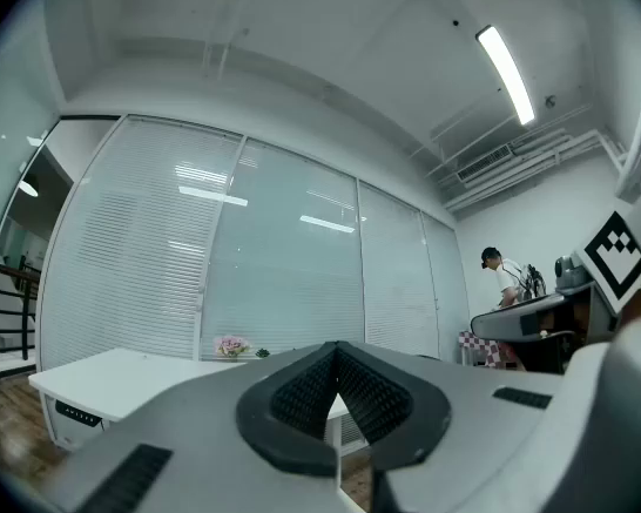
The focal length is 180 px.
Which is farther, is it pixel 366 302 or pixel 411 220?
pixel 411 220

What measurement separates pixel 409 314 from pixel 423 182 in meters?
2.058

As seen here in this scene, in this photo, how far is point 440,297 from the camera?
5.996ft

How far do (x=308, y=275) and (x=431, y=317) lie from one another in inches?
57.40

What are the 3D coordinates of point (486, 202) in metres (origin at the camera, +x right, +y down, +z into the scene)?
(2.786, -0.896, 2.199)

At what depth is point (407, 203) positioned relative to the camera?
6.485ft

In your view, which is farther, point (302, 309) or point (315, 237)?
point (315, 237)

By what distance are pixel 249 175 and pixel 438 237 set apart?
2.406 meters

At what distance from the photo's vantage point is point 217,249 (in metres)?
0.972

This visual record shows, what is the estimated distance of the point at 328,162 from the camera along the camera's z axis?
1510 millimetres

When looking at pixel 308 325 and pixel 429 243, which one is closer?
pixel 308 325

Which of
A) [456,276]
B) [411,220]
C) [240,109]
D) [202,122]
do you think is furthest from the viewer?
[456,276]

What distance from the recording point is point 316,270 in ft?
4.008

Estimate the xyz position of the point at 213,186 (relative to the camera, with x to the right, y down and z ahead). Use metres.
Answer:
(-0.716, -0.460, 1.032)

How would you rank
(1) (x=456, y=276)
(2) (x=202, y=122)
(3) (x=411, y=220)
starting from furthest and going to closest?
(1) (x=456, y=276), (3) (x=411, y=220), (2) (x=202, y=122)

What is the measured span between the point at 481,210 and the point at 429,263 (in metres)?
1.715

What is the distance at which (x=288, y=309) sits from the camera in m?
1.070

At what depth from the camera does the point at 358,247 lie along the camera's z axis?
1.443m

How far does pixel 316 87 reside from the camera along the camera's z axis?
1624 mm

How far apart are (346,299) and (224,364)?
86.8 centimetres

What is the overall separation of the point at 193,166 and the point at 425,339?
2.484 meters

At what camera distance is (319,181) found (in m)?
1.446

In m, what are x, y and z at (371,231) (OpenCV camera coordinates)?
(0.464, -0.224, 1.556)
